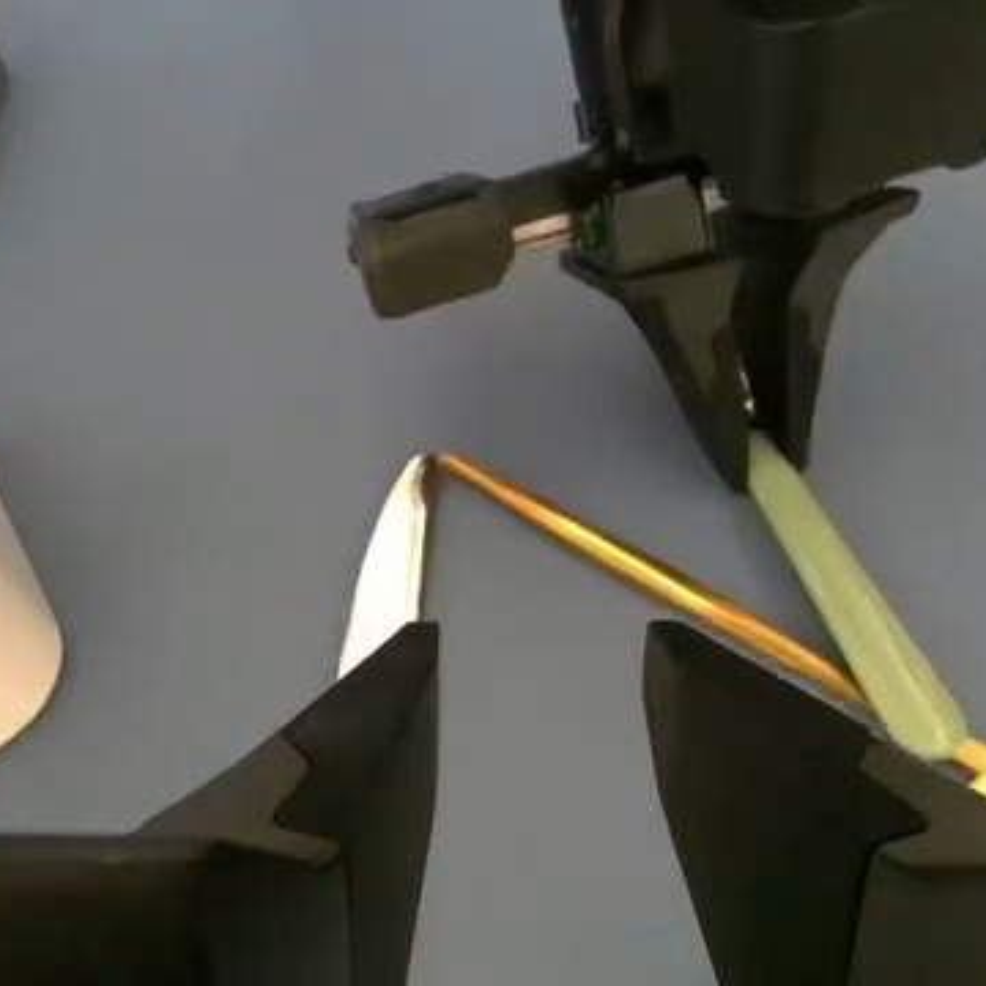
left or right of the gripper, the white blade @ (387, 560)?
left
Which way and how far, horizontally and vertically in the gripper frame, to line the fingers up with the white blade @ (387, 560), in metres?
0.030 metres left; 0.043 metres down
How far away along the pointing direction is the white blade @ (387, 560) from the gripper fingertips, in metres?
about 0.129 metres
